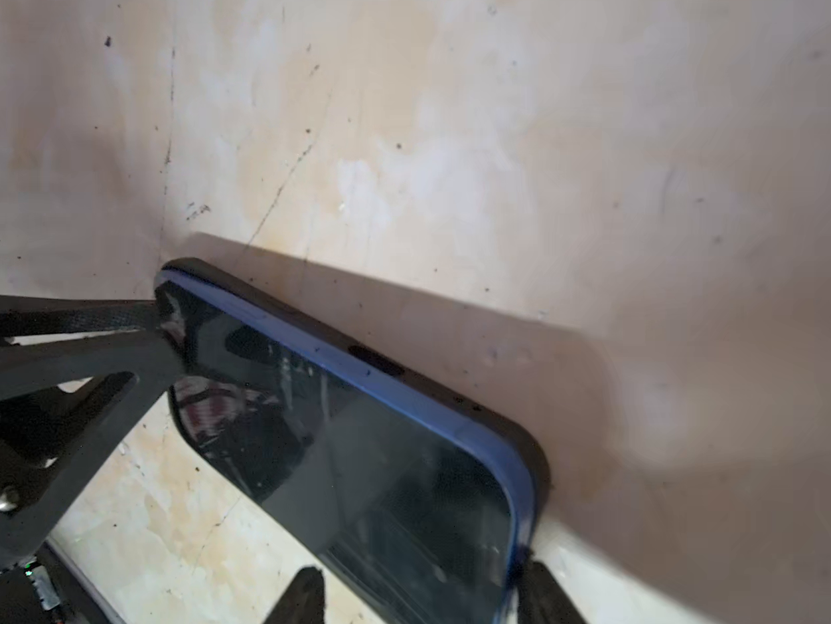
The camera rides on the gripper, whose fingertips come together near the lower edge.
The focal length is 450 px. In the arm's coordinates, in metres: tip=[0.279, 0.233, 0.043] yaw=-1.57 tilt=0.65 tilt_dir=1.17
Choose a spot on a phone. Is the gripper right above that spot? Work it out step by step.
Phone: pixel (404, 480)
Where the gripper would land: (452, 559)
Offset right in the image ≈ -0.013 m
Offset up in the image ≈ 0.016 m
Image right, in the arm's axes = (cos(yaw), sin(yaw)) = (cos(-1.57), sin(-1.57)) = (0.001, -1.000)
Image up, in the arm's axes = (-sin(yaw), cos(yaw)) = (1.000, 0.001)
Move = offset right * image right + offset up * image up = -0.013 * (0.001, -1.000) + 0.016 * (1.000, 0.001) = (0.016, 0.013) m
New position = tip + move = (0.279, 0.233) + (0.016, 0.013) = (0.295, 0.246) m
Distance to move = sqrt(0.016^2 + 0.013^2) = 0.021 m
Lined up (within 0.02 m)? 0.021 >= 0.02, so no
